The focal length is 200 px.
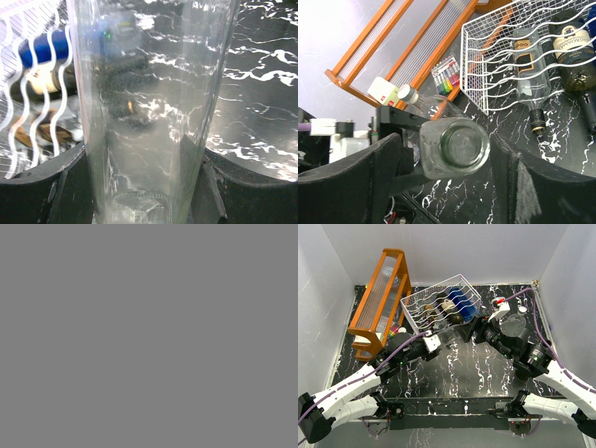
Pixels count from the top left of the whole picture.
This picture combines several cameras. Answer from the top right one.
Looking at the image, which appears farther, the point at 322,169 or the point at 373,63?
the point at 373,63

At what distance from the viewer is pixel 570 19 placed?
0.421 meters

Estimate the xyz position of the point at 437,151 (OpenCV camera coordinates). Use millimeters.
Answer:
(-9, 35, 183)

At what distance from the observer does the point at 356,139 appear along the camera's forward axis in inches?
7.64

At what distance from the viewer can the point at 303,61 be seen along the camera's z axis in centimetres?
61.6

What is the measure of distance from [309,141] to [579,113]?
476 millimetres

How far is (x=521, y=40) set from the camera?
488 millimetres

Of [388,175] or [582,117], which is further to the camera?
[582,117]

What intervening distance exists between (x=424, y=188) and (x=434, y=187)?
0.035 m

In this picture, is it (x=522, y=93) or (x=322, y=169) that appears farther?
(x=522, y=93)

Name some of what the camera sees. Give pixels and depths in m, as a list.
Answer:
- dark green bottle (576, 53): 0.394 m
- marker pack (447, 75): 0.657 m
- small white box (383, 91): 0.515 m
- black label (531, 70): 0.438 m

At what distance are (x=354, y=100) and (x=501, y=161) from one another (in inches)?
28.85

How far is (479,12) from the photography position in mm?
726

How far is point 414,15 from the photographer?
0.825 meters

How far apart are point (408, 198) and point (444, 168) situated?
0.440m

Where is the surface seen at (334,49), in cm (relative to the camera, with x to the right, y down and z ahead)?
(-36.1, -20.0, 66.3)

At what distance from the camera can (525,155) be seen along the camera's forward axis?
3.84 inches

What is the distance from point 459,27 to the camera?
53.4 centimetres
